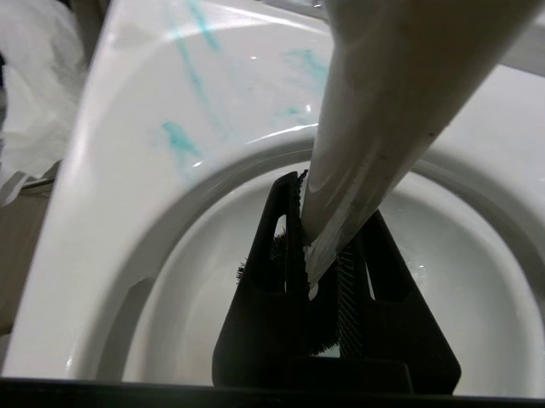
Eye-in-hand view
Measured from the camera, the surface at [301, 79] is 19.5 cm away.
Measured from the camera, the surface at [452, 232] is 26.2 cm away.
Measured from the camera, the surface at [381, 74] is 4.8 cm away.
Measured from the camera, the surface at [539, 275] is 22.5 cm away.
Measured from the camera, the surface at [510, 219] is 21.1 cm away.
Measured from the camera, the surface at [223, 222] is 27.8 cm away.
